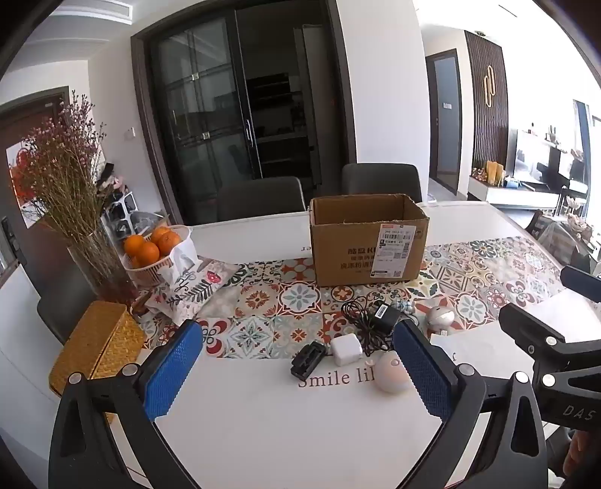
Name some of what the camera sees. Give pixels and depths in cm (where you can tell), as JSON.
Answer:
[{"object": "yellow woven box", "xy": [98, 346]}, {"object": "open cardboard box", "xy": [370, 241], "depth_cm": 41.9}, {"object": "pale round light", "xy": [391, 372], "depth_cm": 28.7}, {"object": "white charger cube", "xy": [346, 350], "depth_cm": 33.8}, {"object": "fabric tissue pouch", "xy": [188, 286], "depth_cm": 46.9}]

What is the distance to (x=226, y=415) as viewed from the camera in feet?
0.95

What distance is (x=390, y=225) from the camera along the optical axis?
0.40 m

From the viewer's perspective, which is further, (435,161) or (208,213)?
(435,161)

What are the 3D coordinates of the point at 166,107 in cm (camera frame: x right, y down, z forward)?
(-103.1, -116.4, 131.9)

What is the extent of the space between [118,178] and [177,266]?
71.96 inches

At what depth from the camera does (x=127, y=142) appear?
135.3 centimetres

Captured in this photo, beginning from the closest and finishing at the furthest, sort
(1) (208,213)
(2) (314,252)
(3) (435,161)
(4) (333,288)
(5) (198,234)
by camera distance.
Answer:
(2) (314,252) → (4) (333,288) → (5) (198,234) → (1) (208,213) → (3) (435,161)

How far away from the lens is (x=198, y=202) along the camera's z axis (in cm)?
182.9

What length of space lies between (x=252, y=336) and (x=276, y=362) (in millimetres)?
78

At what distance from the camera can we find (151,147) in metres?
1.41

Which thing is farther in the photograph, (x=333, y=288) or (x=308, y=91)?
(x=308, y=91)

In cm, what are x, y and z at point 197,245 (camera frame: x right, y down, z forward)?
(-35.1, -3.6, 75.0)

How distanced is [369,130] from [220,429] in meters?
1.69

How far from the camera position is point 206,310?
1.603 feet

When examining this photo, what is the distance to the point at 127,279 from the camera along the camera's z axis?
49.5 cm

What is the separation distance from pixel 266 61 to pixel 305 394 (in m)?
2.11

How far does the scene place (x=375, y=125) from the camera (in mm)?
1350
